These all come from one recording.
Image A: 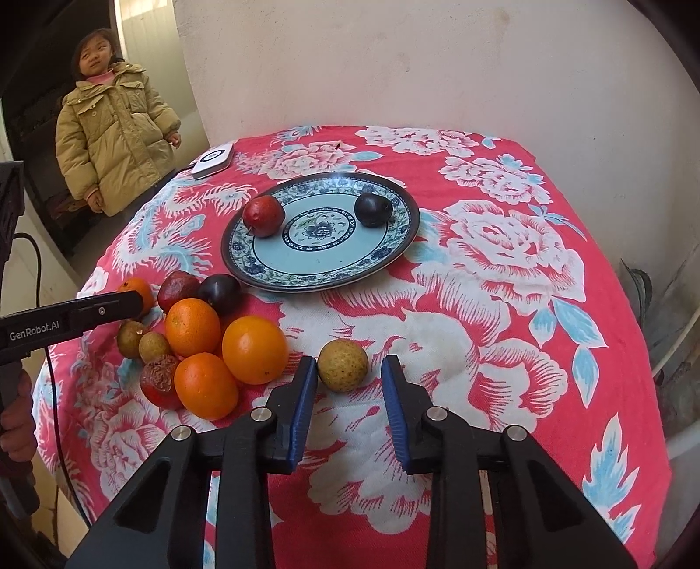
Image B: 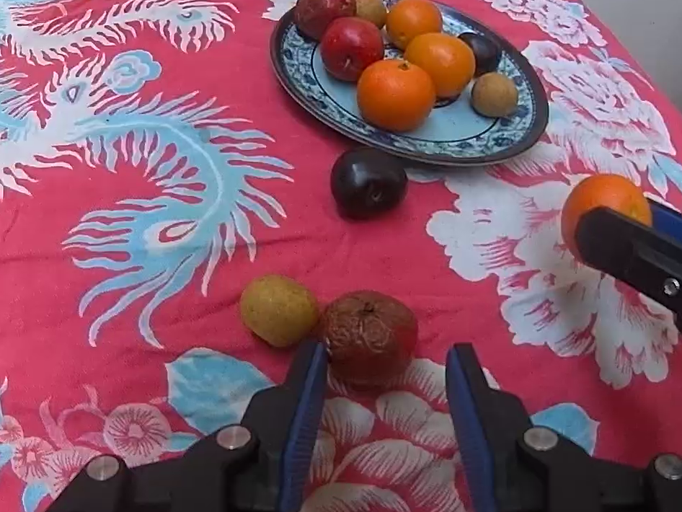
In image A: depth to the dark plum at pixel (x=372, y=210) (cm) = 18.1
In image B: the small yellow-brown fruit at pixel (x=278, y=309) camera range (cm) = 12.5
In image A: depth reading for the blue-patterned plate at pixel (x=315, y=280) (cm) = 15.9
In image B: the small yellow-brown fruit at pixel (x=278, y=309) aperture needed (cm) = 2.4
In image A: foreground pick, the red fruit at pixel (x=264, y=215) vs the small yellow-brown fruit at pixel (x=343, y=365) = small yellow-brown fruit
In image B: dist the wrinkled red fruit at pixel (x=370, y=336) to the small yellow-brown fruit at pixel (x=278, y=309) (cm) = 2.8
